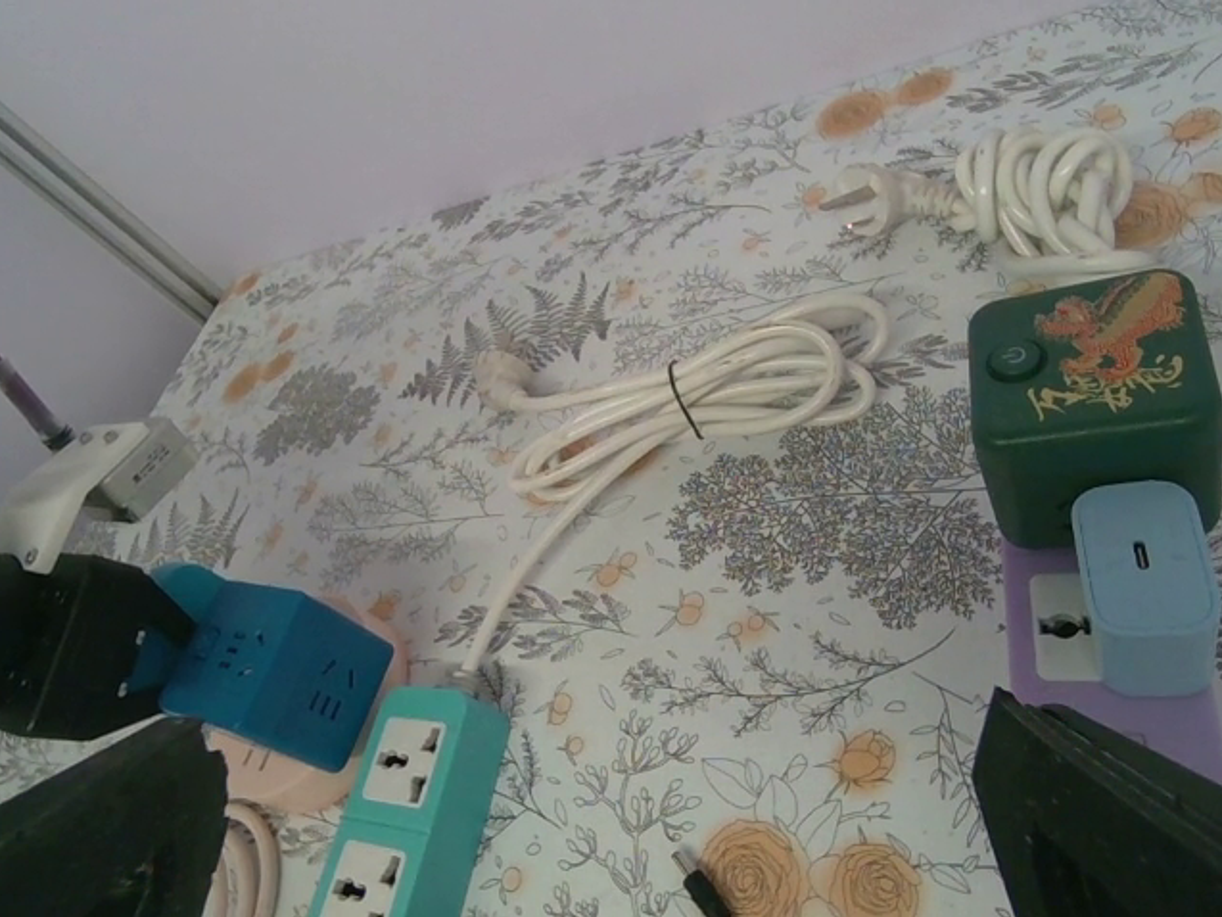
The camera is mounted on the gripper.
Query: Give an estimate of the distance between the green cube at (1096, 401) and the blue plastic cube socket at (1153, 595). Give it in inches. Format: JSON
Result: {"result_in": 2.0}
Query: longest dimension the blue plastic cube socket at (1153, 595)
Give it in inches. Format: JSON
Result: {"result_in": 2.3}
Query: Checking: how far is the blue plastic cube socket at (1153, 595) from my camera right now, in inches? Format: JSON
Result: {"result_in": 7.7}
